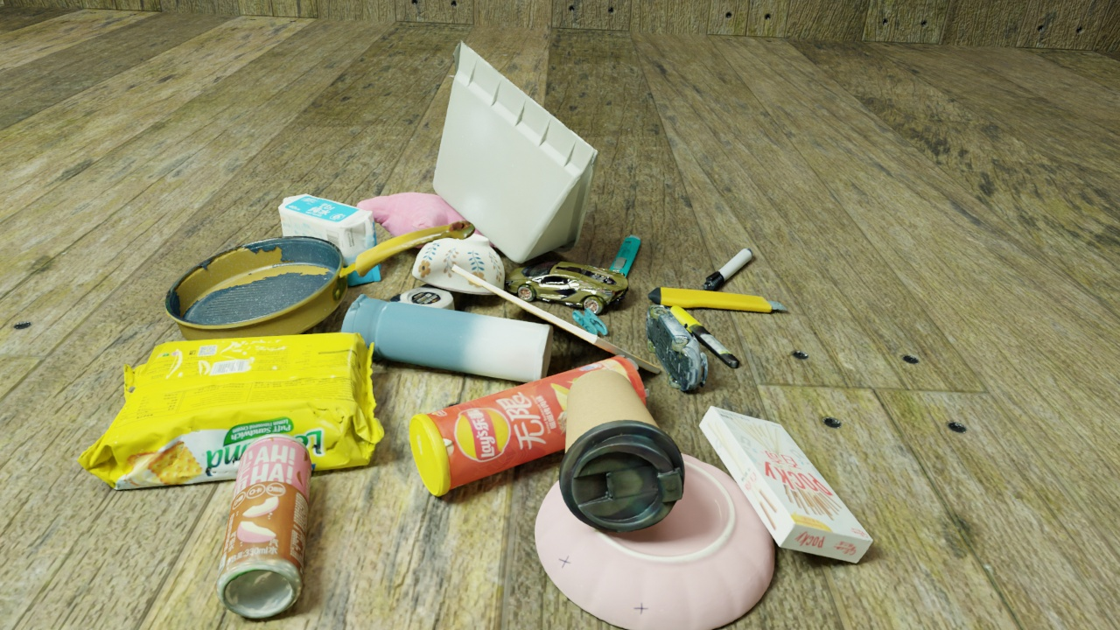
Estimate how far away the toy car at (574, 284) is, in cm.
99.8
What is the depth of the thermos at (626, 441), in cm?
63.1
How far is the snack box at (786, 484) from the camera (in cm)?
68.0
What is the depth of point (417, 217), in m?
1.030
